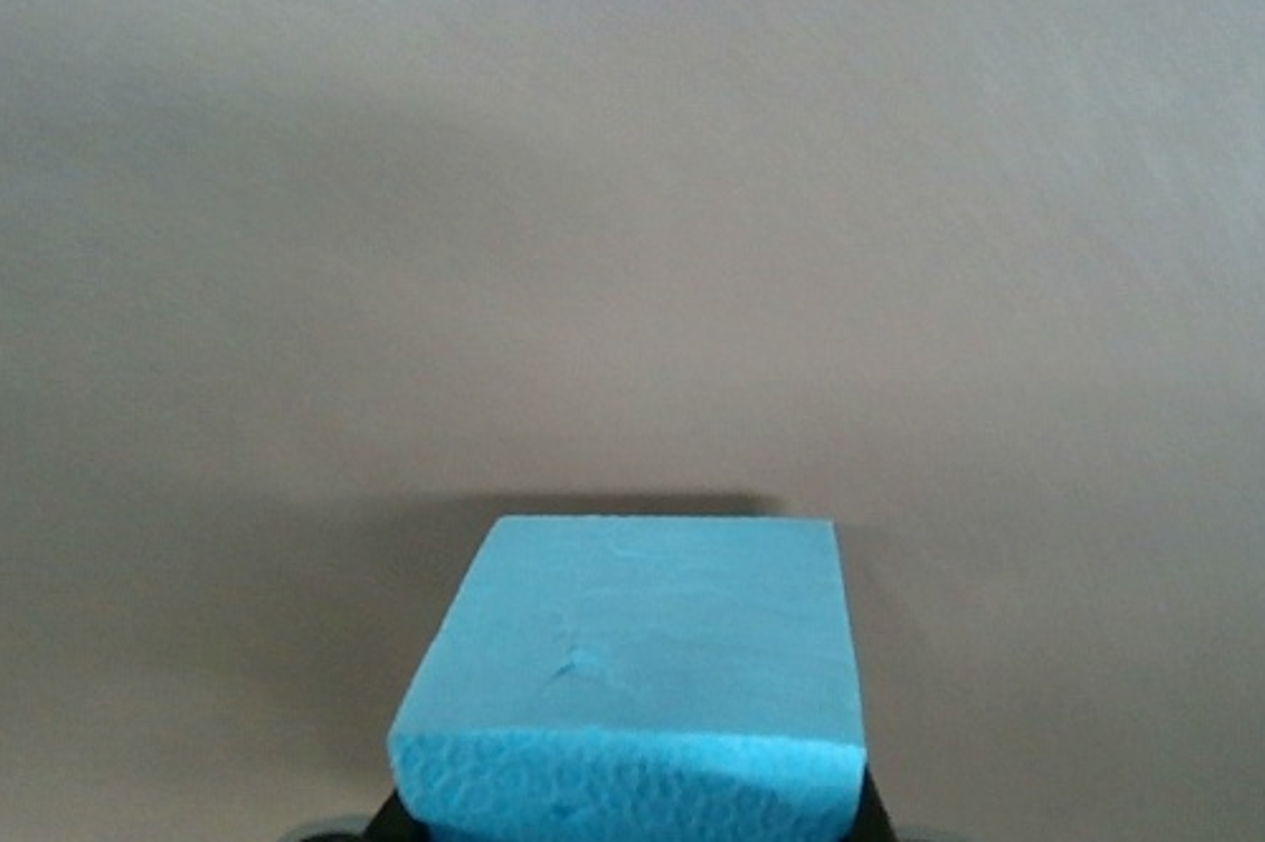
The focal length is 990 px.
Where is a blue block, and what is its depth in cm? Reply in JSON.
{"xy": [627, 744], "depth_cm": 11.4}
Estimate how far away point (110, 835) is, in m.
0.20
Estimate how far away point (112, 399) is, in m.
0.18
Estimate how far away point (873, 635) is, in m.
0.19
